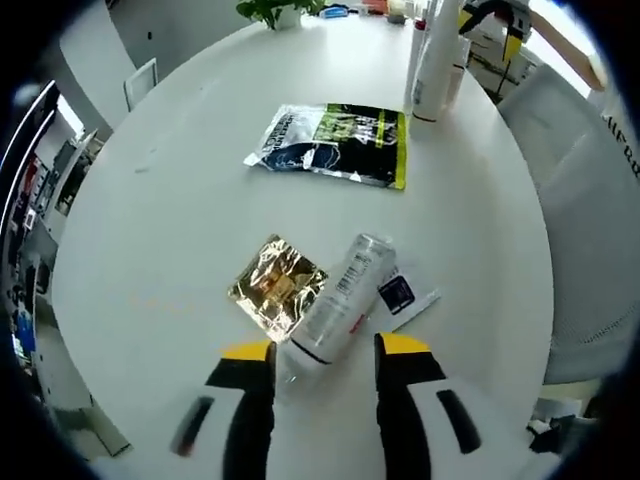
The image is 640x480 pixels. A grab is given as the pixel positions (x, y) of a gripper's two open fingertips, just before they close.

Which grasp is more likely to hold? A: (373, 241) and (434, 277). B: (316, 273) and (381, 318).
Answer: B

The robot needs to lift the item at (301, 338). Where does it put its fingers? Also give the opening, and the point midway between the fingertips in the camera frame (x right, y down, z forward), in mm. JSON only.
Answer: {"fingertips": [[313, 279], [380, 318]], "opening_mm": 54, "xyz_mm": [15, 41, 139]}

